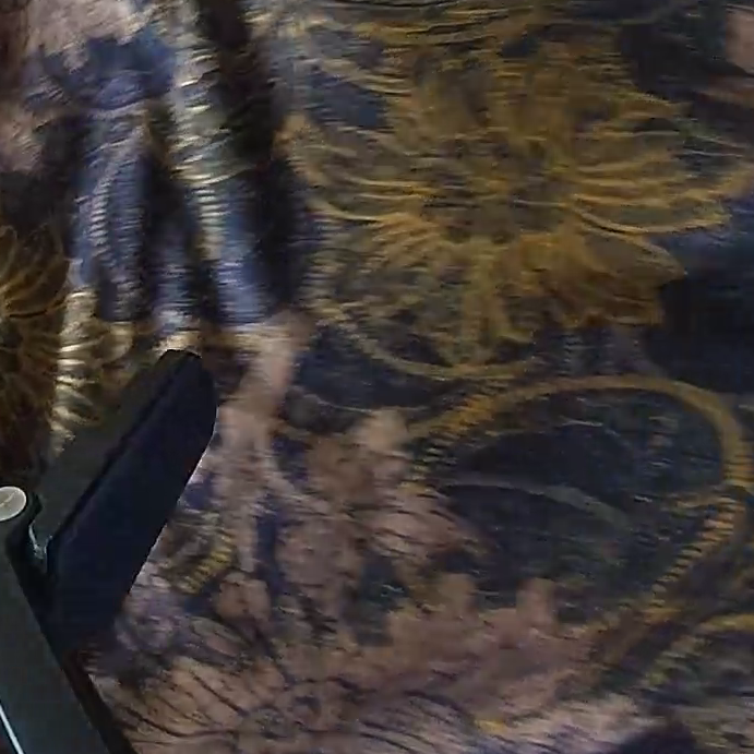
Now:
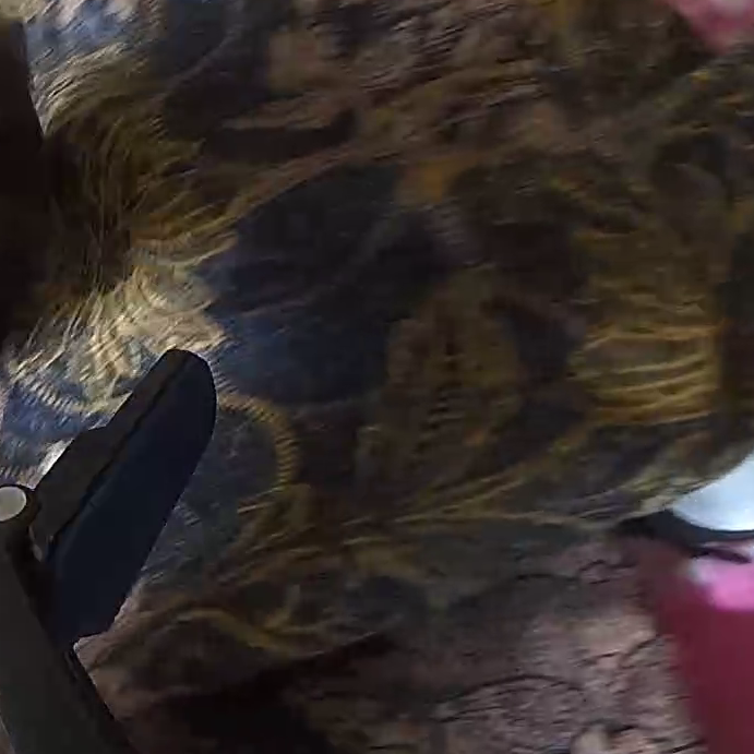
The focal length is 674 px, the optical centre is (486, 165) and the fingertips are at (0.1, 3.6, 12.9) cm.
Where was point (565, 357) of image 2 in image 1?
out of view
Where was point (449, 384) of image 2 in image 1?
out of view
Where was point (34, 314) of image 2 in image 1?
[372, 249]
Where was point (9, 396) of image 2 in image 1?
[313, 342]
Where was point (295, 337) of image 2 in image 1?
out of view
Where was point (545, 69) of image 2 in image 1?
out of view
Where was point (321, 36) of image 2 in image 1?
out of view
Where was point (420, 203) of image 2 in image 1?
out of view
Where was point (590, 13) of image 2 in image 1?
out of view
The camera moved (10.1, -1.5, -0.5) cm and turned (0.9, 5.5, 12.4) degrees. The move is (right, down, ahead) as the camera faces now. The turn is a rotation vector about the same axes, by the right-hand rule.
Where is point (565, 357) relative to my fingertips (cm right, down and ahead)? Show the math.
Match in image 1: out of view, so can't triangulate
Depth by eye ≈ 13.7 cm
Right of the camera = (x - centre x) · depth / focal length = (565 - 486) · 13.7 / 674 = 1.6 cm
Down from the camera = (y - centre y) · depth / focal length = (357 - 165) · 13.7 / 674 = 3.9 cm
Offset = (right, down, depth) - fingertips = (1.6, 3.9, 13.7) - (0.1, 3.6, 12.9) = (1.5, 0.3, 0.8) cm
Would the fingertips close on that exact spot? maybe
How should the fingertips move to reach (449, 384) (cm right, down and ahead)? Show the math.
Match in image 1: out of view, so can't triangulate
Depth by eye ≈ 13.9 cm
Right of the camera ≈ -0.8 cm
Down from the camera ≈ 4.7 cm
Offset = (right, down, depth) - fingertips = (-0.8, 4.7, 13.9) - (0.1, 3.6, 12.9) = (-0.9, 1.1, 1.0) cm
Would the fingertips close on that exact spot? maybe
